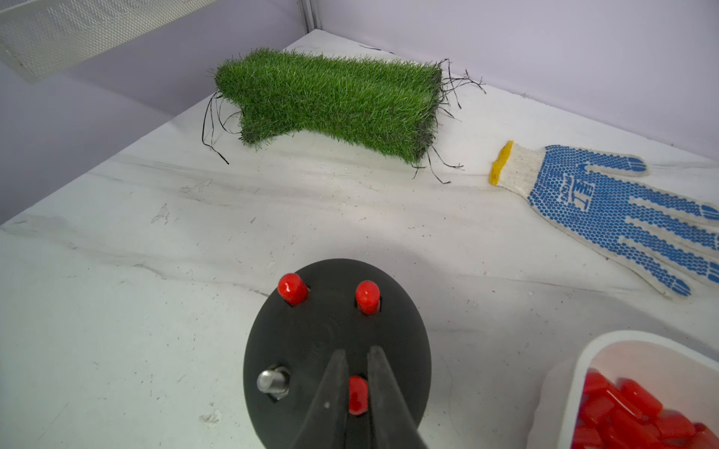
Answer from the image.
depth at pixel (275, 141) (centimeters): 38
the bare screw seen at (273, 380) observed depth (centimeters): 11
depth to pixel (326, 139) (centimeters): 38
pixel (426, 23) behind pixel (191, 330) (depth) (centimeters): 20
the bare screw seen at (273, 380) to pixel (191, 330) dist (centimeters): 19
3D dist pixel (426, 23) to pixel (270, 422) (centimeters): 55
Euclidean distance pixel (611, 266) to pixel (326, 139) (centimeters): 35
